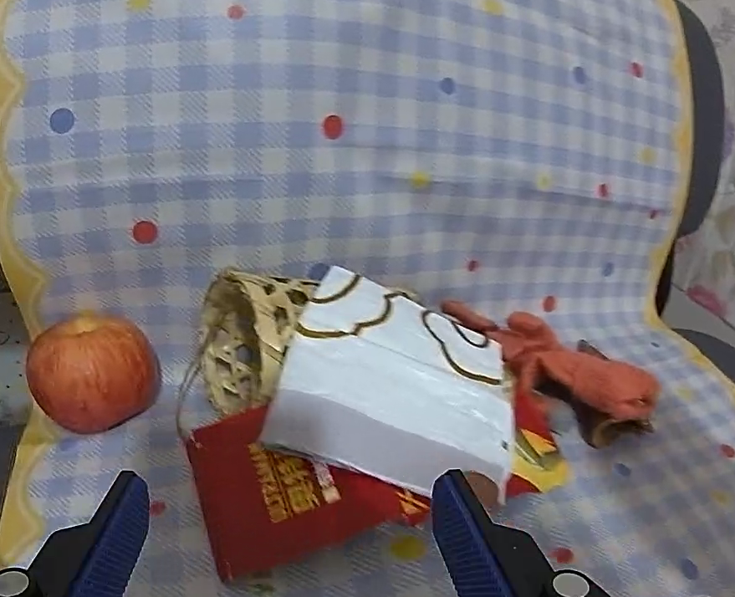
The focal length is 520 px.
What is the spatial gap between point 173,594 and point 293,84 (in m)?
0.274

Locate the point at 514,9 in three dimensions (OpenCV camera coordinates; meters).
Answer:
(0.116, -0.215, 0.332)

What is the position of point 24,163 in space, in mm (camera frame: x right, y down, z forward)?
(-188, -82, 237)

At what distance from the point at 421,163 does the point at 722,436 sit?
0.315 meters

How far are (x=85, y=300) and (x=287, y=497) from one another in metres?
0.184

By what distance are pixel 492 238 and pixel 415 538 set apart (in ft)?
0.795

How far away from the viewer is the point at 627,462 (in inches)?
11.67

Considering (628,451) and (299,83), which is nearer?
(299,83)

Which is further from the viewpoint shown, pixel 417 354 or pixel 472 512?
pixel 417 354

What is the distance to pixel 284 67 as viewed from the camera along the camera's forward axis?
10.76 inches

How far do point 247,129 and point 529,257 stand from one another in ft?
0.828

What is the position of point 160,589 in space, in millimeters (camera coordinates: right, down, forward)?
(-89, 129, 190)

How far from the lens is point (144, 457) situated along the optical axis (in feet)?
0.860

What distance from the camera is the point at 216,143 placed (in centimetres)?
27.4

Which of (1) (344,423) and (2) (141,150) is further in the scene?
(2) (141,150)

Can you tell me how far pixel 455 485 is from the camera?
104 mm

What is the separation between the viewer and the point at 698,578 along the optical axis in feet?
0.703

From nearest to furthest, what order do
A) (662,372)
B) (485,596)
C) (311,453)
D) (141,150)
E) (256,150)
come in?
(485,596), (311,453), (141,150), (256,150), (662,372)

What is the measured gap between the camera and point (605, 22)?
36.9cm

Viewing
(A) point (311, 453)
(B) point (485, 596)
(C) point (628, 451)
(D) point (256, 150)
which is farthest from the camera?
(C) point (628, 451)

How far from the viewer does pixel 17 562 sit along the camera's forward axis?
18.4 cm

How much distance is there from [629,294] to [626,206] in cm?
10.2

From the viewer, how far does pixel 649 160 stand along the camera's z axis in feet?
1.366
